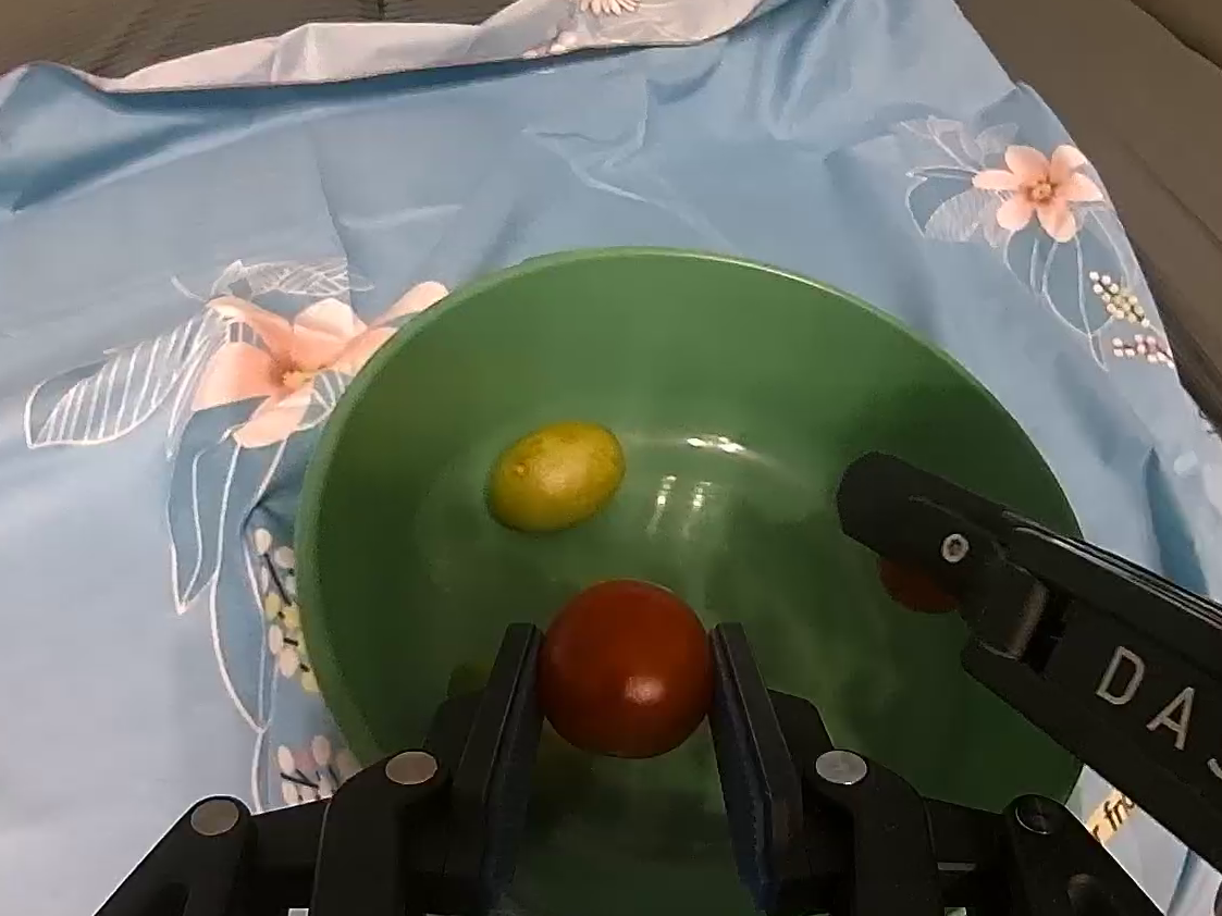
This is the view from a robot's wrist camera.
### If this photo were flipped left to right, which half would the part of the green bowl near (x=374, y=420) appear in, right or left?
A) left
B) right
B

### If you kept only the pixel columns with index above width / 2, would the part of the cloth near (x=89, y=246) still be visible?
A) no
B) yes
A

